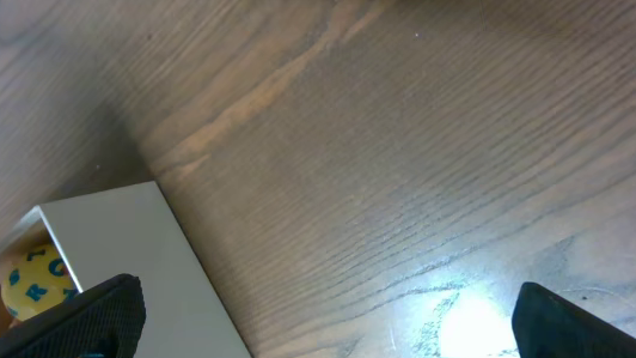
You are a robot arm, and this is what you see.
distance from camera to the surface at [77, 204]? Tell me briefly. Around 270 mm.
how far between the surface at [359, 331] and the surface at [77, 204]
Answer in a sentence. They're about 220 mm apart.
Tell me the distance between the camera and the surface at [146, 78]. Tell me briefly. 332 mm or so.
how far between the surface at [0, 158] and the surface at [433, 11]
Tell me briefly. Roughly 465 mm in a straight line.
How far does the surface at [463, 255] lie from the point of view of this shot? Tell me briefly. Estimated at 254 mm.
